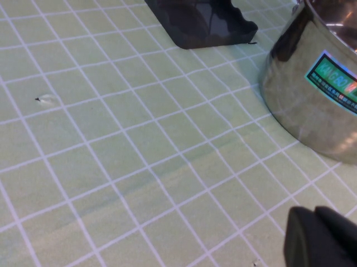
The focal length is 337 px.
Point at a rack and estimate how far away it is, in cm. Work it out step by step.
Location: (201, 22)
Endpoints: (161, 24), (256, 24)
Size in pixels = 256 - 161 = 95 px
True size: about 14.5 cm
Distance = focal length * true size / size in pixels = 337 * 14.5 / 95 = 51.4 cm
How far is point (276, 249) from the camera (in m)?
0.311
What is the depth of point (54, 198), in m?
0.277
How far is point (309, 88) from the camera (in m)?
0.364
